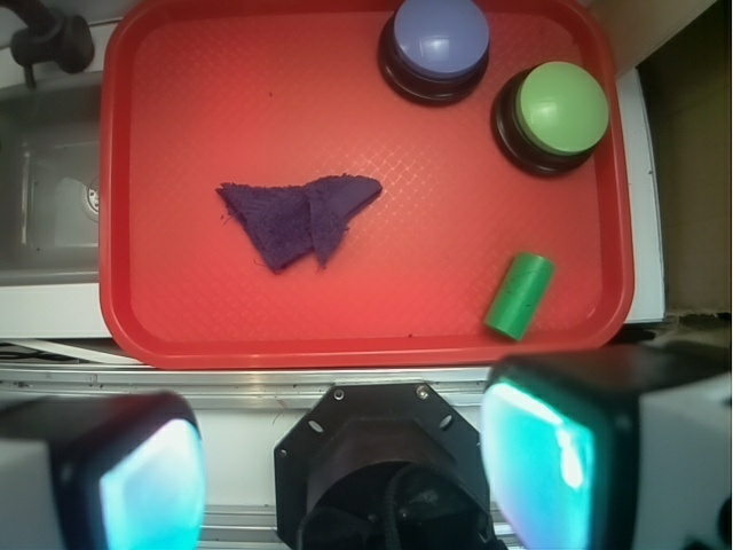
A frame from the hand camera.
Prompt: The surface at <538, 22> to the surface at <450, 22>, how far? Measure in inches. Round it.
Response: ~4 inches

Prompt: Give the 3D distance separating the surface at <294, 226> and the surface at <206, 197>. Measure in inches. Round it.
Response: ~3 inches

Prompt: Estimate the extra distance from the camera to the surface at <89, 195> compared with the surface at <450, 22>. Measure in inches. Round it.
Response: ~2 inches

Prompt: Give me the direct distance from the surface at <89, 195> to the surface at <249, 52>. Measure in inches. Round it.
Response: ~7 inches

